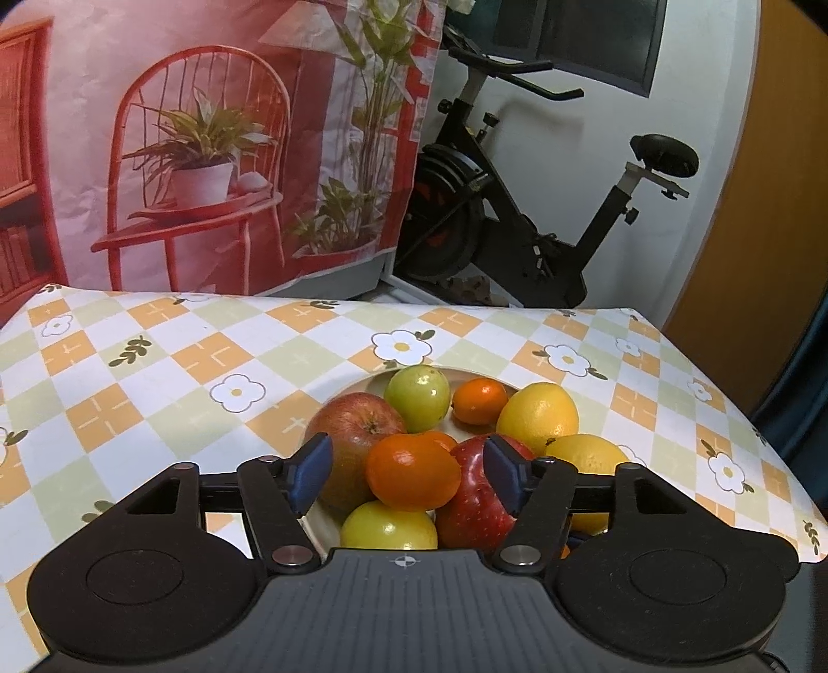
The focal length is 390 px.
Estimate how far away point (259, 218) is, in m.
0.811
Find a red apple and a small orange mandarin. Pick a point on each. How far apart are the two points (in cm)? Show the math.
Red apple: at (355, 419), depth ~ 19.8 cm
Small orange mandarin: at (409, 473), depth ~ 15.8 cm
Offset in the image plane ~ 3.2 cm
Depth offset = 19.8 - 15.8 = 4.0 cm
Distance = sqrt(offset in the image plane**2 + depth offset**2) = sqrt(3.2**2 + 4.0**2) = 5.1 cm
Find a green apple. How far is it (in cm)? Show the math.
Position in the image: (418, 391)
Opposite edges: (401, 369), (439, 422)
Apparent size = sqrt((439 - 401)**2 + (422 - 369)**2) = 65 px
Physical size ~ 4.4 cm
Distance from the camera = focal length * physical size / apparent size = 390 * 4.4 / 65 = 26.4 cm
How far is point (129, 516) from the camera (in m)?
0.061
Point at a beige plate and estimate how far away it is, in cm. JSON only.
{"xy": [320, 526], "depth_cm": 18.5}
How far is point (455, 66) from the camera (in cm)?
105.7
